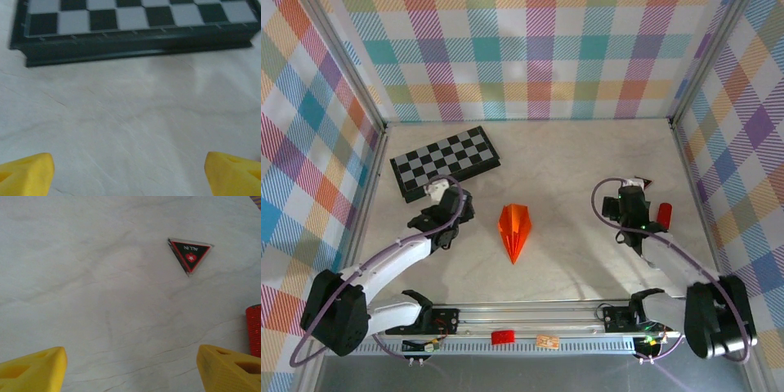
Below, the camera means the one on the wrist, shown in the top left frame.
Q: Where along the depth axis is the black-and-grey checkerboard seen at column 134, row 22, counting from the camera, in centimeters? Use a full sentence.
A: The camera is separated from the black-and-grey checkerboard seen at column 134, row 22 by 23.4 centimeters.
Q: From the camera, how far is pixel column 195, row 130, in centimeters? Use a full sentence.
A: The estimated depth of pixel column 195, row 130 from the camera is 21.9 centimeters.
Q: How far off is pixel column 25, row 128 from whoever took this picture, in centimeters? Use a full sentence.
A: The camera is separated from pixel column 25, row 128 by 20.9 centimeters.
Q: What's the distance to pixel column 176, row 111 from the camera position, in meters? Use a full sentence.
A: Pixel column 176, row 111 is at a depth of 0.228 meters.
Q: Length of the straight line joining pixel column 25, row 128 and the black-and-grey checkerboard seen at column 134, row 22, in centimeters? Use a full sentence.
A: A string stretched from pixel column 25, row 128 to the black-and-grey checkerboard seen at column 134, row 22 would measure 20.3 centimeters.
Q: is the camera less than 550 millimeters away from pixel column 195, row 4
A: Yes.
